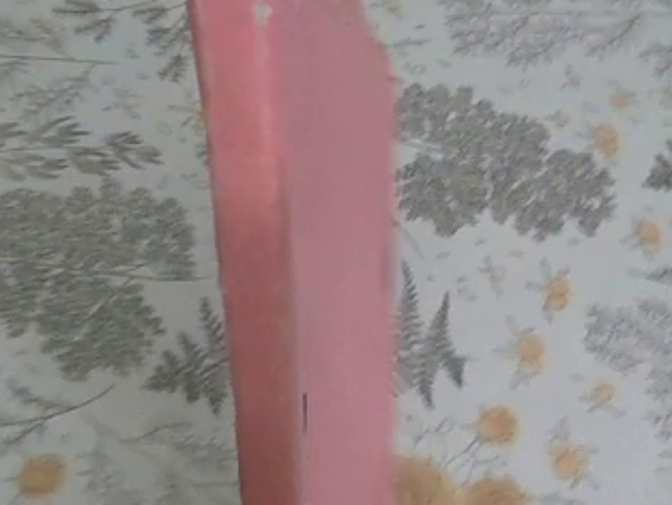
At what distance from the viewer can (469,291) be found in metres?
0.439

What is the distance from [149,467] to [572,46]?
13.10 inches

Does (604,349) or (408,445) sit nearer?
(408,445)

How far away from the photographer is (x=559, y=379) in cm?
42.8

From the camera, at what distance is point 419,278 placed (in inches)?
17.26

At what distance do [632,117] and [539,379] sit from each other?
0.164 m

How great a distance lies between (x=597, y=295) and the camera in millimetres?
447

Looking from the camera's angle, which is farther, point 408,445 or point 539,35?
point 539,35

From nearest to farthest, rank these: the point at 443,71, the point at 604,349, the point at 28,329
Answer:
1. the point at 28,329
2. the point at 604,349
3. the point at 443,71

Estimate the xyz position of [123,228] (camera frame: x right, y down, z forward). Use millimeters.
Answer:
(-110, -12, 428)

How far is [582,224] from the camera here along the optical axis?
18.19 inches

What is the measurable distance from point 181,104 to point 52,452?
19.8cm

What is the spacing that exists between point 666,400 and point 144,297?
26.8cm

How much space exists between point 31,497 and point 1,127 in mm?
197

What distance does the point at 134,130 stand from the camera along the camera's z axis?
0.450m

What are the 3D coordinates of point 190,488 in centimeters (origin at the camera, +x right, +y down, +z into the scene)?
(-6.9, 11.2, 38.3)

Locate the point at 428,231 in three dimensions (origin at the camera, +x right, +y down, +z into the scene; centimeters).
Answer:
(4.8, -1.0, 44.9)

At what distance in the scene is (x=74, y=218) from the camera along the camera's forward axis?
427 mm

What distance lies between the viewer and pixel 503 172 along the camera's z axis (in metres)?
0.468

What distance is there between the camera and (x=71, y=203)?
0.430 m

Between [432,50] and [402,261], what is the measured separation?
12.9cm

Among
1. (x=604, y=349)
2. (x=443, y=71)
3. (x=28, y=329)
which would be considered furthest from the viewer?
(x=443, y=71)
